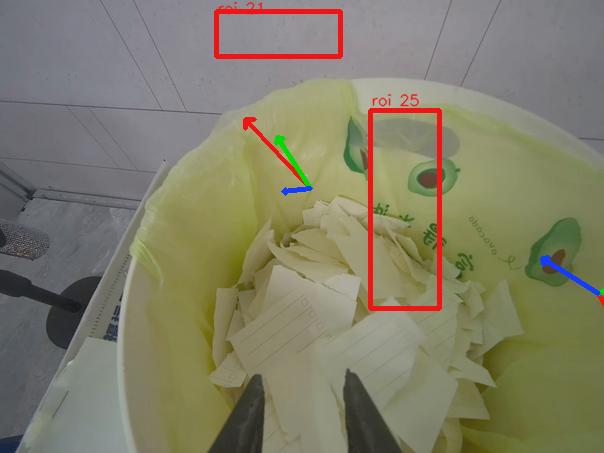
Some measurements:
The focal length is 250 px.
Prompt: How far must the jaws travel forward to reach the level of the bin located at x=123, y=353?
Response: 1.4 centimetres

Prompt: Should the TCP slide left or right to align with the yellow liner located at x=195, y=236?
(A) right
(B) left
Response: (B)

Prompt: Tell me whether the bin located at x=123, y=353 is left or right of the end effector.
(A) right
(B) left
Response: (B)

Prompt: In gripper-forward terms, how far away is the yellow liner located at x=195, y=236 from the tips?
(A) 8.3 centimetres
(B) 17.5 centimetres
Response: (A)

